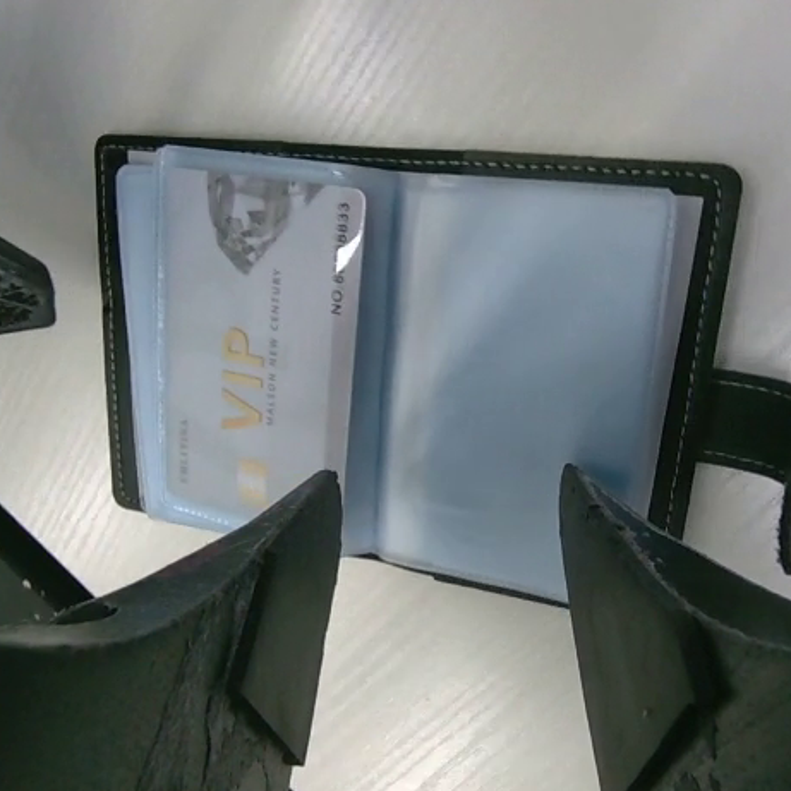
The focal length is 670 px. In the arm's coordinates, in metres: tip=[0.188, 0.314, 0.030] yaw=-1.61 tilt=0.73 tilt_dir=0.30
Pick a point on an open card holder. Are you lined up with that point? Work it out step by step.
Open card holder: at (700, 285)
Spot straight below the gripper: (469, 466)
Offset right in the image: about 0.050 m
Offset up in the image: about 0.044 m
Image right, in the arm's axes = (cos(yaw), sin(yaw)) = (cos(-1.61), sin(-1.61)) = (-0.039, -0.999)
Image up, in the arm's axes = (-sin(yaw), cos(yaw)) = (0.999, -0.039)
Move = offset right * image right + offset up * image up = 0.050 * (-0.039, -0.999) + 0.044 * (0.999, -0.039) = (0.042, -0.052) m
Target = tip + move = (0.188, 0.314) + (0.042, -0.052) = (0.230, 0.262) m
Distance to move = sqrt(0.042^2 + (-0.052)^2) = 0.067 m
Lined up (within 0.02 m)? 0.067 >= 0.02, so no
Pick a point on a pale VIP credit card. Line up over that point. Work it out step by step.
Pale VIP credit card: at (263, 362)
Spot straight below the gripper: (469, 466)
Offset right in the image: about -0.052 m
Offset up in the image: about 0.023 m
Image right, in the arm's axes = (cos(yaw), sin(yaw)) = (cos(-1.61), sin(-1.61)) = (-0.039, -0.999)
Image up, in the arm's axes = (-sin(yaw), cos(yaw)) = (0.999, -0.039)
Move = offset right * image right + offset up * image up = -0.052 * (-0.039, -0.999) + 0.023 * (0.999, -0.039) = (0.025, 0.051) m
Target = tip + move = (0.188, 0.314) + (0.025, 0.051) = (0.213, 0.365) m
Distance to move = sqrt(0.025^2 + 0.051^2) = 0.057 m
Lined up already (within 0.02 m)? 0.057 >= 0.02, so no
